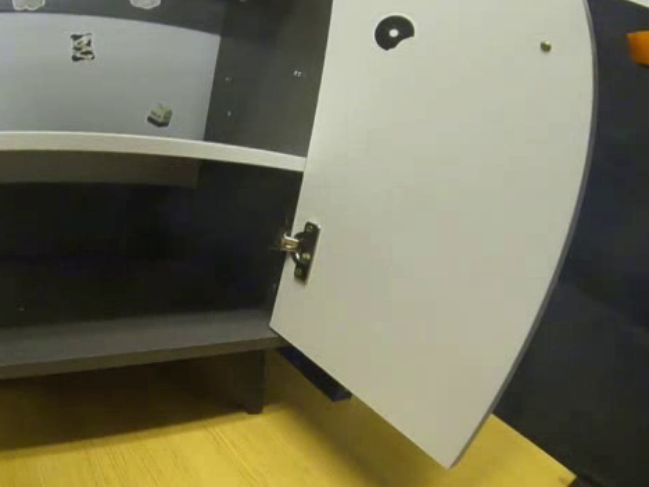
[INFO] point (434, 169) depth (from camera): 29.6 cm
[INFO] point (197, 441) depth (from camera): 37.5 cm
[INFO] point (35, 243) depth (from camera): 46.0 cm
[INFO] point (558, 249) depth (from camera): 22.9 cm
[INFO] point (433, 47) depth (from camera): 29.9 cm
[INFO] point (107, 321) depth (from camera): 34.2 cm
